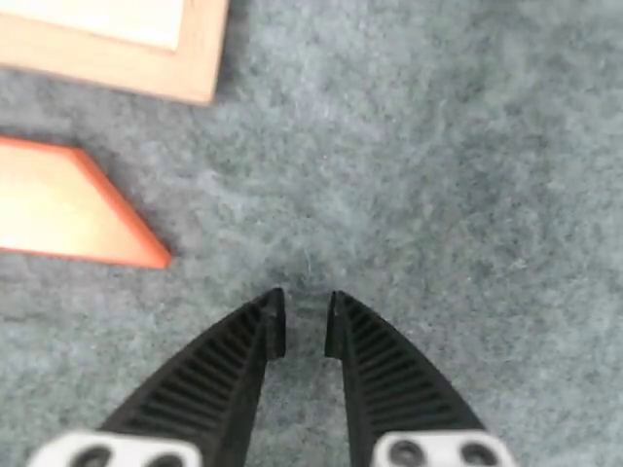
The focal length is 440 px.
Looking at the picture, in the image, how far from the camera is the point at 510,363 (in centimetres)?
13.8

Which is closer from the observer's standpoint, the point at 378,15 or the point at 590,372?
the point at 378,15

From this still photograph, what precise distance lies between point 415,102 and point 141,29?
7.2 cm

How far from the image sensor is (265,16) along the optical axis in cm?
11.1

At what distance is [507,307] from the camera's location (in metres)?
0.135

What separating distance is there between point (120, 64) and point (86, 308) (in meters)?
0.062

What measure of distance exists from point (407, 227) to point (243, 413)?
0.066m

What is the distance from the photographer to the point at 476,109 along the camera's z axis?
0.123m

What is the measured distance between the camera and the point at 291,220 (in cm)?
11.9

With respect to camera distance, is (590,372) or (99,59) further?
(590,372)

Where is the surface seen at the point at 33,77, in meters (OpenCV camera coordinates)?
(-0.069, -0.037, 0.105)

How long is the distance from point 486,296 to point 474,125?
0.166 feet

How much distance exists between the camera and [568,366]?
142 mm

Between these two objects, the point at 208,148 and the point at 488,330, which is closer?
the point at 208,148

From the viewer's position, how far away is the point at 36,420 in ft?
0.387

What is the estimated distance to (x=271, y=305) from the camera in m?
0.112

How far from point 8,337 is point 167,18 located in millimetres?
90

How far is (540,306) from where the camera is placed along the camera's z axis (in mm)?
137

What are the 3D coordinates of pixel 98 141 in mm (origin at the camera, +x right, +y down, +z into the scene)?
(-55, -23, 109)

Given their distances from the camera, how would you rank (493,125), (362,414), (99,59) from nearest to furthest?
1. (362,414)
2. (99,59)
3. (493,125)

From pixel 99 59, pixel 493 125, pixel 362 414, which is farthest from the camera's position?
pixel 493 125

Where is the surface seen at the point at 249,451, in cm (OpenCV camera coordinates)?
(-2.1, 6.3, 12.8)

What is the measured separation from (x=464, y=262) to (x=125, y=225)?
93 mm
